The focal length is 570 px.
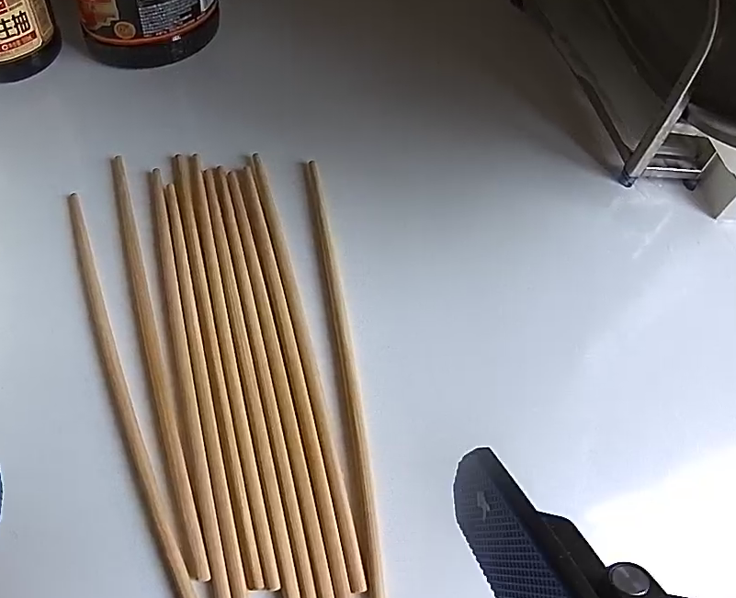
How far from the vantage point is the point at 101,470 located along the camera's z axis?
0.739ft

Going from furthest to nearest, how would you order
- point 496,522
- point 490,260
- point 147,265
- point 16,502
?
point 490,260, point 147,265, point 16,502, point 496,522

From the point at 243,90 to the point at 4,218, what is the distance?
17.5 centimetres

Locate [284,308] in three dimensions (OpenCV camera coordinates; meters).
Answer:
(-0.041, 0.005, 0.276)

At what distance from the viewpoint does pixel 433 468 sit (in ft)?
0.83

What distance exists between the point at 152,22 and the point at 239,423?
10.22 inches

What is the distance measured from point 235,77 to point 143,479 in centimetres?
26.5

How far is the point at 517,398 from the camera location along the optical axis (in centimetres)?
27.8

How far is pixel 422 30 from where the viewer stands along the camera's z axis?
41.2 cm

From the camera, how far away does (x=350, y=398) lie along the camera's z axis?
0.854ft

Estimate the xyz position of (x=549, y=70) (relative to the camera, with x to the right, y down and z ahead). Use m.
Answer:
(0.156, -0.180, 0.417)

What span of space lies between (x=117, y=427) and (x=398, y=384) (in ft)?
0.44

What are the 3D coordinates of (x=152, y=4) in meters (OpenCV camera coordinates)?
(-0.126, -0.189, 0.304)

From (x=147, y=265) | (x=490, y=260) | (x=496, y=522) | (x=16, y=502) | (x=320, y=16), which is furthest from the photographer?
(x=320, y=16)

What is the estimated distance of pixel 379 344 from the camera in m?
0.28

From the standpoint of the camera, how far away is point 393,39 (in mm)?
400

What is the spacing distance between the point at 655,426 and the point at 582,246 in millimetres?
115

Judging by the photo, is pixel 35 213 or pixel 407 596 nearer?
pixel 407 596

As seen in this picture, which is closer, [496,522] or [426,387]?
[496,522]

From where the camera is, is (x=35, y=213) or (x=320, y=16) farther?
(x=320, y=16)

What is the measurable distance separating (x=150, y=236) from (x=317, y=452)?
0.15 metres

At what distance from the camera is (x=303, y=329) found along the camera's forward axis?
27.3 cm

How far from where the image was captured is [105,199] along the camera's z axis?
0.963ft
